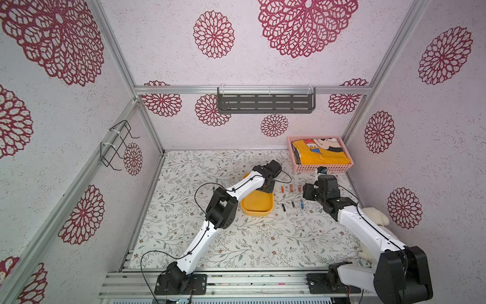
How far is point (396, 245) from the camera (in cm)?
44.6
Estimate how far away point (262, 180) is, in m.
0.75
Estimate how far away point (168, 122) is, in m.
1.12
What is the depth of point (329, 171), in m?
1.11
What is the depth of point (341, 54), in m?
0.85
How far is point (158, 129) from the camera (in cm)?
115.5
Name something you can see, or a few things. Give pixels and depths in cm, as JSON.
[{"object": "yellow cartoon towel", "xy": [321, 151], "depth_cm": 113.2}]
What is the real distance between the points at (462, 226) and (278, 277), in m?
0.63
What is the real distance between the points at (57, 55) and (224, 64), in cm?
58.3
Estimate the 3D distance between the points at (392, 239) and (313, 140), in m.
0.81
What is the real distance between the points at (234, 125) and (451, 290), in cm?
112.3
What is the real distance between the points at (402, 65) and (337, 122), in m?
0.39
